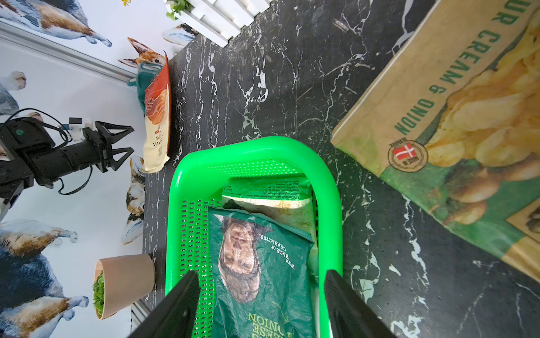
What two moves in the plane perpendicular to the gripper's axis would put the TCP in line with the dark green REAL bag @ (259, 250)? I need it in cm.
0.5 cm to the left and 11.0 cm down
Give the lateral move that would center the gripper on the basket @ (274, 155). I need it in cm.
1.1 cm to the right
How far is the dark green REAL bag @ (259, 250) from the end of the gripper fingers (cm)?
16.1 cm
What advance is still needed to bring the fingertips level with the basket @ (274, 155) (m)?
0.108 m
